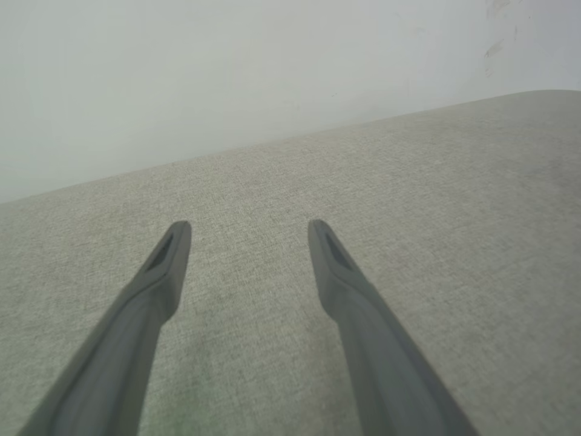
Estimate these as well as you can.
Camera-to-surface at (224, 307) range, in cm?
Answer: 14.0
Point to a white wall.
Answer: (177, 73)
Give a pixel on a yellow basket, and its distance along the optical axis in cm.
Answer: not in view
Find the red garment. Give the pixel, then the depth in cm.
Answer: no red garment visible
